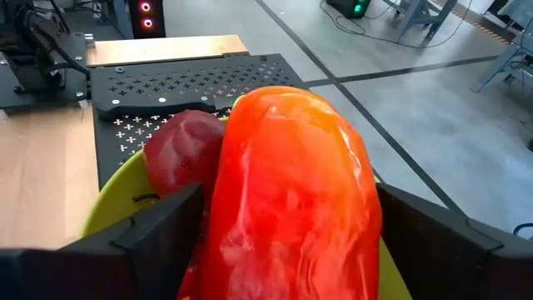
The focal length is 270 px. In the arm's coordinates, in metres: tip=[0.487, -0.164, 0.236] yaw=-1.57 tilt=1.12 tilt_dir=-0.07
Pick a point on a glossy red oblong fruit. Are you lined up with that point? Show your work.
Glossy red oblong fruit: at (291, 207)
Spot straight below the gripper: (291, 195)
Gap right in the picture ~ -0.007 m
Gap up in the picture ~ -0.023 m
Picture right, in the arm's axes = (cos(yaw), sin(yaw)) = (cos(-1.57), sin(-1.57)) = (0.001, -1.000)
Picture up, in the arm's axes = (-sin(yaw), cos(yaw)) = (1.000, 0.001)
Move = gap right * picture right + gap up * picture up = -0.007 * (0.001, -1.000) + (-0.023) * (1.000, 0.001) = (-0.023, 0.007) m
Target = tip + move = (0.487, -0.164) + (-0.023, 0.007) = (0.464, -0.157) m
Length of the move = sqrt((-0.023)**2 + 0.007**2) = 0.024 m
Lined up (within 0.02 m)? 0.024 >= 0.02, so no
